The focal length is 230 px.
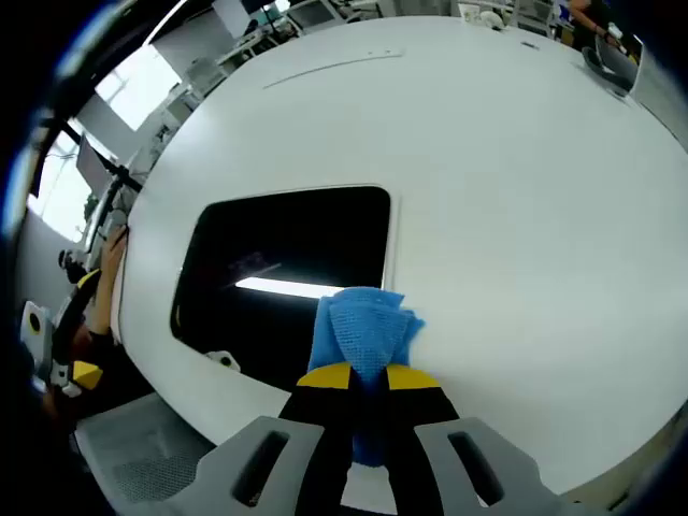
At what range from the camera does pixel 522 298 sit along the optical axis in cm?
11.6

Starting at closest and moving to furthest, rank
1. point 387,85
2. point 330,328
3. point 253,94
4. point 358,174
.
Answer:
1. point 330,328
2. point 358,174
3. point 387,85
4. point 253,94

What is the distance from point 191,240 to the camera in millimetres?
213

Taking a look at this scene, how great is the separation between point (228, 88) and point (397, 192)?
746 mm

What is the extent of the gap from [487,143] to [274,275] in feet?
0.707

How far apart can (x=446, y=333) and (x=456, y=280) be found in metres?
0.034

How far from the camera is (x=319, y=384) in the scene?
0.082m

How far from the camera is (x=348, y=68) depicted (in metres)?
0.278

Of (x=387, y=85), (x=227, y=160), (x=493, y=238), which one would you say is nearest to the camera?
(x=493, y=238)

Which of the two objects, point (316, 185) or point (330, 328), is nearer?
point (330, 328)

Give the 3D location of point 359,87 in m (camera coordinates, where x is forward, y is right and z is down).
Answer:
(0.239, 0.003, -0.238)

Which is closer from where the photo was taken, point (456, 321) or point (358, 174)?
point (456, 321)

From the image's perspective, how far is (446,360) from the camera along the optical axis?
0.119 metres

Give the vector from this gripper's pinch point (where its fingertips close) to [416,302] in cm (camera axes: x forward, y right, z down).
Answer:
(0.8, 2.5, -3.1)

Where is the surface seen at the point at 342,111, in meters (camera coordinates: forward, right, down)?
(0.224, -0.018, -0.180)

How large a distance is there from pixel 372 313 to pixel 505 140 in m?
0.199

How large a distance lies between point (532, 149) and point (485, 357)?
0.190 meters

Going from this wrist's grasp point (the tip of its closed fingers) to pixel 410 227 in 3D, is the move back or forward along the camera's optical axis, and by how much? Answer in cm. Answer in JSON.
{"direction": "forward", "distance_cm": 2.5}

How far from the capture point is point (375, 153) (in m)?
0.185

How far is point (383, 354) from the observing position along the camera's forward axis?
10.0 centimetres

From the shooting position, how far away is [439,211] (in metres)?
0.151

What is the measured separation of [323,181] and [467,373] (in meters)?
0.184

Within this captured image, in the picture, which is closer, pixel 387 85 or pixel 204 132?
pixel 387 85

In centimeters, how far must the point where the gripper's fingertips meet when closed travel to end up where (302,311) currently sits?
5.7

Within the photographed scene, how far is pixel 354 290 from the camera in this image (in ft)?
0.380

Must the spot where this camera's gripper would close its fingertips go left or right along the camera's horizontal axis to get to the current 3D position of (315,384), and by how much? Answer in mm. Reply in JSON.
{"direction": "left", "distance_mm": 28}

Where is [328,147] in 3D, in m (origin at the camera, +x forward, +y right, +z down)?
(0.203, -0.029, -0.115)
